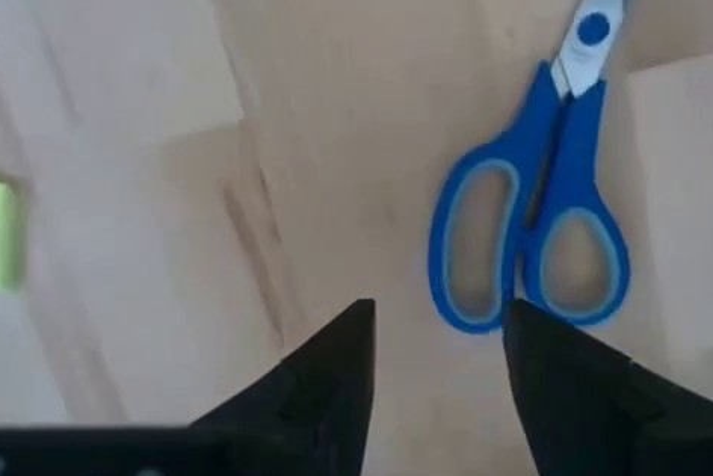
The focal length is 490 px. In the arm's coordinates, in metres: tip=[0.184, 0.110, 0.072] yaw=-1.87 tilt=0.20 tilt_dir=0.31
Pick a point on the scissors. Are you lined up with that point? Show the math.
Scissors: at (541, 210)
Where the gripper would land: (459, 231)
Error right in the image ≈ 0.032 m
Error up in the image ≈ 0.010 m
Image right, in the arm's axes = (cos(yaw), sin(yaw)) = (cos(-1.87), sin(-1.87)) = (-0.295, -0.956)
Image up, in the arm's axes = (-sin(yaw), cos(yaw)) = (0.956, -0.295)
Move = error right × image right + error up × image up = 0.032 × (-0.295, -0.956) + 0.010 × (0.956, -0.295) = (0.000, -0.034) m
Target = tip + move = (0.184, 0.110) + (0.000, -0.034) = (0.184, 0.076) m
Length of the move = √(0.000² + (-0.034)²) = 0.034 m
Lined up (within 0.02 m)? 0.034 ≥ 0.02, so no
